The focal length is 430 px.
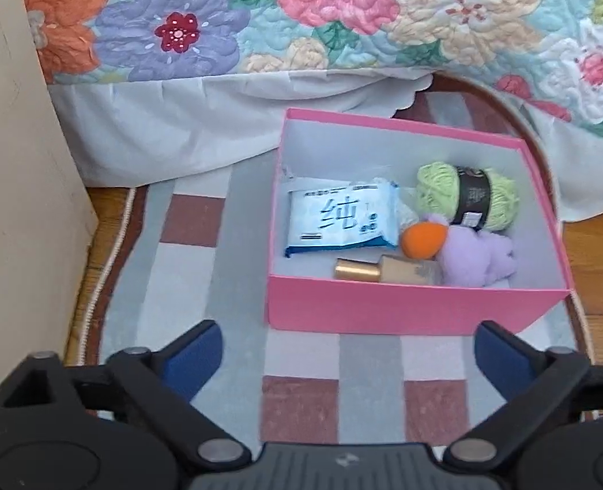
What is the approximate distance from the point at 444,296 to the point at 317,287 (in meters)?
0.108

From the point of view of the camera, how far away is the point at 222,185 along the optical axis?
20.11 inches

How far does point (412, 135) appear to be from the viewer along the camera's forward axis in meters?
0.459

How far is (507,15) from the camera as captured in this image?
0.343m

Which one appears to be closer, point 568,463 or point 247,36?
point 568,463

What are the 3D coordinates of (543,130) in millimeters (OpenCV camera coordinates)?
(294, -140, 455)

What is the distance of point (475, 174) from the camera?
0.460 m

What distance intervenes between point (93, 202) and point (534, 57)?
53.3cm

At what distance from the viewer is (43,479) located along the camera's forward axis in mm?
50

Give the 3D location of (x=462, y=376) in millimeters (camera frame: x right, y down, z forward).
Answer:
(162, 137, 408)

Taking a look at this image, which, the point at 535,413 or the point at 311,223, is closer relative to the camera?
the point at 535,413

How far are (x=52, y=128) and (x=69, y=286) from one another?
0.158 metres

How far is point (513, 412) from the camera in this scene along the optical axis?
6.7cm

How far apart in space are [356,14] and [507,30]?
6.35 inches

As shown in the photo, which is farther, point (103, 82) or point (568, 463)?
point (103, 82)

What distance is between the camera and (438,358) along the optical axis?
41.7 centimetres

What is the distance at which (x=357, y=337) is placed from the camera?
1.386 ft

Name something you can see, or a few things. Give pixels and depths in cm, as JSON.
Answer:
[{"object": "gold bottle", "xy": [387, 270], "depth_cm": 42.9}, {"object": "pink box", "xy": [418, 311], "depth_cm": 37.4}, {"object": "orange sponge", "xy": [424, 238], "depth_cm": 43.5}, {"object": "soft purple toy", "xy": [475, 256], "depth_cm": 44.3}]
